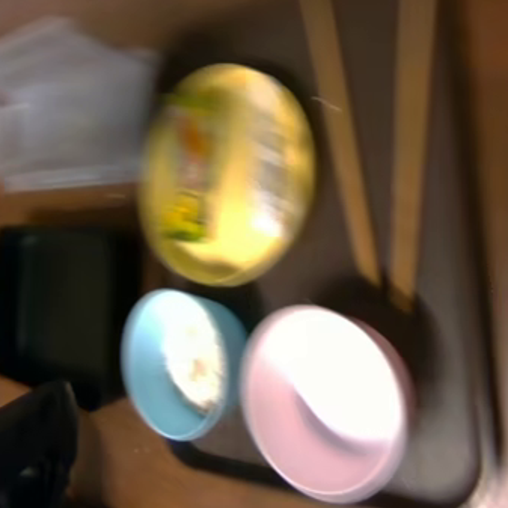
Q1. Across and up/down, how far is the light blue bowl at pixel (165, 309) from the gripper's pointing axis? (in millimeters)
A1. 110 mm to the left, then 161 mm down

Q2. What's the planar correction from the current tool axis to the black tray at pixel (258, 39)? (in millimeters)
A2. 29 mm to the left, then 54 mm up

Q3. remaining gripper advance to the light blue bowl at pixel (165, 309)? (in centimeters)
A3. 29.0 cm

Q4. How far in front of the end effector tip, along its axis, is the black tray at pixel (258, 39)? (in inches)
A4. 14.9 in

